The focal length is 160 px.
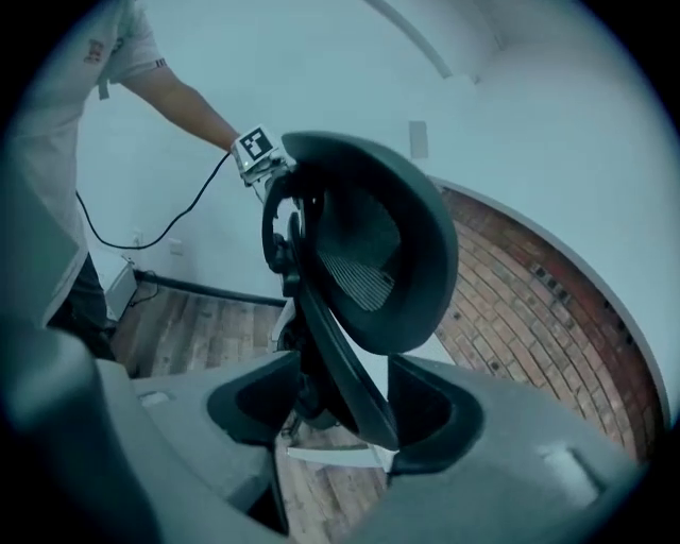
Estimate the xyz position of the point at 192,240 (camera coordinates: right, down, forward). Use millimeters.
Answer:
(-924, -191, 784)

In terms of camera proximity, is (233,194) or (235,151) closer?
(235,151)

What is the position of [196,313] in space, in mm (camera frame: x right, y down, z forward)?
(-1030, 305, 893)

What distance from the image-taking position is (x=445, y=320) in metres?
0.74

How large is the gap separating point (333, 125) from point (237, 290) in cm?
130.3

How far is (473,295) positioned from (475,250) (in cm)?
23.9

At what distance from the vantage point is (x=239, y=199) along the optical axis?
78.0cm

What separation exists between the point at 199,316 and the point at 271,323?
553 mm

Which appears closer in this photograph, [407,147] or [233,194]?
[233,194]

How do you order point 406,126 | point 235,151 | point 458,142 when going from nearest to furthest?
point 235,151 → point 458,142 → point 406,126

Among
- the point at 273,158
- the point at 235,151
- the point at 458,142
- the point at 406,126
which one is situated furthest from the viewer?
the point at 406,126

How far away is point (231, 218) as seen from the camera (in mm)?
822

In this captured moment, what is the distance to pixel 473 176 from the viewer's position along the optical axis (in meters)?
0.62

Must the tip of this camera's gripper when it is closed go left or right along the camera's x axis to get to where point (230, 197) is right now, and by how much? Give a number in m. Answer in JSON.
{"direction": "left", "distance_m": 0.615}

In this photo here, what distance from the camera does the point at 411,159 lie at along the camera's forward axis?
920 mm

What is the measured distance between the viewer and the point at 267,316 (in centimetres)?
125.3

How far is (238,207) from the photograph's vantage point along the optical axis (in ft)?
2.64

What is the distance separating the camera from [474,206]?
0.71 m

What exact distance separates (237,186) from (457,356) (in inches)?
57.91

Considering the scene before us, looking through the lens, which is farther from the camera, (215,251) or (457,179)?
(215,251)

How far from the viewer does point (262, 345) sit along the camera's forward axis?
3.400 feet

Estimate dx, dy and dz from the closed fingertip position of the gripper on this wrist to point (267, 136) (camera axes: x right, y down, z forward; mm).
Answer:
(-138, -319, 139)

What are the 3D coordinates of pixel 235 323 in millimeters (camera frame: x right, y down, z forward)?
(-782, 389, 1036)

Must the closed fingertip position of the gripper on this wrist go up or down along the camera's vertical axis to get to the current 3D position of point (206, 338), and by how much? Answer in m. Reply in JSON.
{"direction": "down", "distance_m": 0.391}

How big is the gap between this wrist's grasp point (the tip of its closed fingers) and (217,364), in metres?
1.12

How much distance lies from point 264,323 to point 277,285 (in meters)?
0.33

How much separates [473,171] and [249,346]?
1.74 metres
